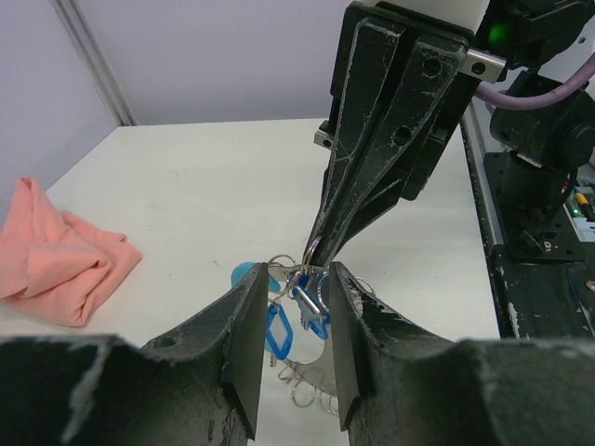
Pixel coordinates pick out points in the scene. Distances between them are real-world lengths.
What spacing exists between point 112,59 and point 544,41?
79.3 centimetres

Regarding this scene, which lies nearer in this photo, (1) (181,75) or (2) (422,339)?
(2) (422,339)

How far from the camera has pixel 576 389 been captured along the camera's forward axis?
0.101 feet

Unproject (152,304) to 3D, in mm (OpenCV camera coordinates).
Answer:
(-170, 93, 409)

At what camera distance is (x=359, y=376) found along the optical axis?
0.229ft

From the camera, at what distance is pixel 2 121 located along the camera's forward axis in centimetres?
58.9

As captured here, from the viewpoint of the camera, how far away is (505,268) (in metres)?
0.374

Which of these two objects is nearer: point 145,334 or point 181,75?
point 145,334

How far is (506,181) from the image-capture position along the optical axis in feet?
1.377

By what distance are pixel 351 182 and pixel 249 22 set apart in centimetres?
59.3

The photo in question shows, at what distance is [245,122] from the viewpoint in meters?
0.715

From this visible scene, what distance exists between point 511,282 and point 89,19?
85.2 cm

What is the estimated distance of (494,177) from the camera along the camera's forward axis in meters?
0.470

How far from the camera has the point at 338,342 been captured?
4.14 inches

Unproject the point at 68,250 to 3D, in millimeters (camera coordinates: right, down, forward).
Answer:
(-266, 32, 407)

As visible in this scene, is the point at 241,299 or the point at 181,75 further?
the point at 181,75

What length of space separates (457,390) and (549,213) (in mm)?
447
